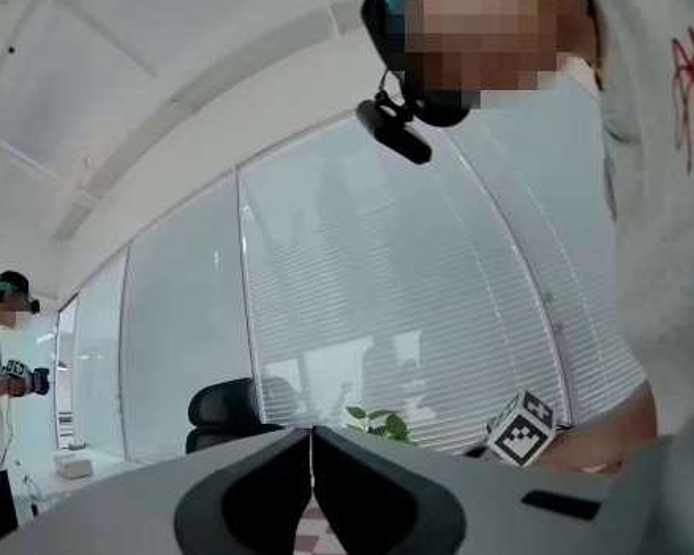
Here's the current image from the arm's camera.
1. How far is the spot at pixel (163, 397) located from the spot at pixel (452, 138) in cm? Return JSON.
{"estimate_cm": 191.6}
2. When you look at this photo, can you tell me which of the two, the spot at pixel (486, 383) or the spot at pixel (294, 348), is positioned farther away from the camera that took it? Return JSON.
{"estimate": "spot at pixel (294, 348)"}
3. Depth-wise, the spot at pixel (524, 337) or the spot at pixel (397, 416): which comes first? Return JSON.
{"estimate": "spot at pixel (397, 416)"}
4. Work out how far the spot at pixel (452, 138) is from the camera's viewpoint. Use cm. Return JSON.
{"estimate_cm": 104.9}
